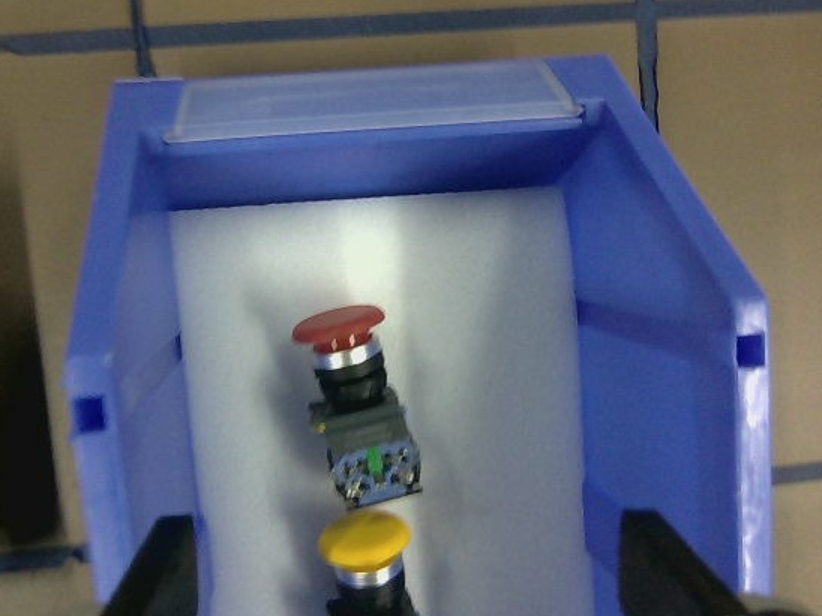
The off-center distance of the red-capped button from the gripper centerline is 0.018 m to the left.
From the look of it, the red-capped button is 0.265 m from the camera.
To line the gripper up with the red-capped button in its own frame, it must move 0.028 m up.
